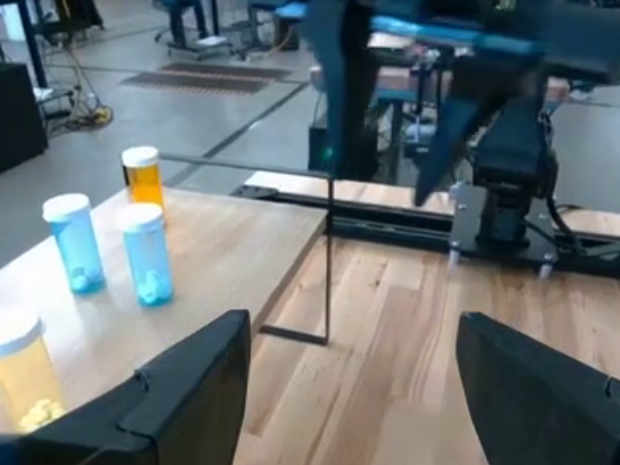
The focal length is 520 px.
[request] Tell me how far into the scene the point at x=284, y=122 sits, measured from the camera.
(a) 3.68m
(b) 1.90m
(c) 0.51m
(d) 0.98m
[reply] a
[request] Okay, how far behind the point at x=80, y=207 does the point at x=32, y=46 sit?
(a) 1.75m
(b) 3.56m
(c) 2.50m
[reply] b
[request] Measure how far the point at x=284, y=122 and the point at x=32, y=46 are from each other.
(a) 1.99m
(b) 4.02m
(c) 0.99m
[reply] a
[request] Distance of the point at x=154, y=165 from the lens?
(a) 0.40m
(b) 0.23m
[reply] a
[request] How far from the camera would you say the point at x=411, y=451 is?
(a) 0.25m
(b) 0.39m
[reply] b
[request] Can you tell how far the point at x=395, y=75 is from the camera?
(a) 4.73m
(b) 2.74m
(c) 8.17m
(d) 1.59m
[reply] d
